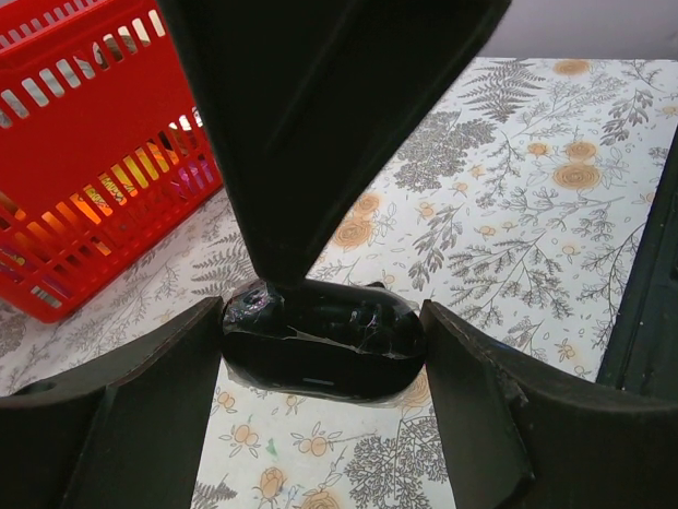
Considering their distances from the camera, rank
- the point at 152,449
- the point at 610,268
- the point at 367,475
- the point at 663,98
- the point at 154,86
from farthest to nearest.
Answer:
the point at 663,98, the point at 154,86, the point at 610,268, the point at 367,475, the point at 152,449

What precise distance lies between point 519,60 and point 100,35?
1.667ft

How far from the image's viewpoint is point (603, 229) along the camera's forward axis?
36.0 cm

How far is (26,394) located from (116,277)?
45.0 cm

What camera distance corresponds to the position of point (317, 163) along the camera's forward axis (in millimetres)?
96

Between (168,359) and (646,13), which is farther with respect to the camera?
(646,13)

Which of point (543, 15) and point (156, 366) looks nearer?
point (156, 366)

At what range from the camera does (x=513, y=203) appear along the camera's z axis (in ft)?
1.329

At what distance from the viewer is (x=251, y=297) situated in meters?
0.129

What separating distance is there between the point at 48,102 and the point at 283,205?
36.5 centimetres

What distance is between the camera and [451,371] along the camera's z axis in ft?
0.380

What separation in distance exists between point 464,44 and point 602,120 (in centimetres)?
46.4

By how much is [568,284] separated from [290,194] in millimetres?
301

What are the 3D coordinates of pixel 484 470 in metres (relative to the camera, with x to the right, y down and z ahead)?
(0.031, 0.046, 0.092)

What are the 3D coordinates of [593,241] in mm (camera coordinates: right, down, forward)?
(208, -10, 354)

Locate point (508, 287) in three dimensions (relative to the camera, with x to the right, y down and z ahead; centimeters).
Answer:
(13.5, 2.7, 34.4)

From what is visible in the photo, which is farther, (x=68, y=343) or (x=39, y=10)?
(x=39, y=10)

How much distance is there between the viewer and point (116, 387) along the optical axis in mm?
73

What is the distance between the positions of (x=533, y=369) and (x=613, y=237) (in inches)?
12.78

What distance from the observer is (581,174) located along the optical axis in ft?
1.344

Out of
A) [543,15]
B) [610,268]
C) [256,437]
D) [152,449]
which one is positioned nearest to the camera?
[152,449]

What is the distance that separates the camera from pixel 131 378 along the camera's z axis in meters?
0.079

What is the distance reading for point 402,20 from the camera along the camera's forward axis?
8.0cm
